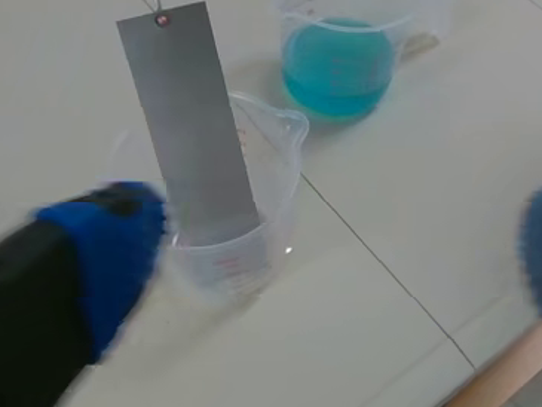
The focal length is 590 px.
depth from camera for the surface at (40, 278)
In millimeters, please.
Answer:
84
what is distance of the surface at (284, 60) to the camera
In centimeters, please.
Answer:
38.7
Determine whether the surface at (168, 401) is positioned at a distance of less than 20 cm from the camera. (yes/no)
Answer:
No.
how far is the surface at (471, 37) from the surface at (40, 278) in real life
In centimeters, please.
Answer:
42.5
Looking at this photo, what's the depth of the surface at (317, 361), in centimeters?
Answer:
31.1
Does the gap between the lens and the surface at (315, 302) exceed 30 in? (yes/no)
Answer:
No.
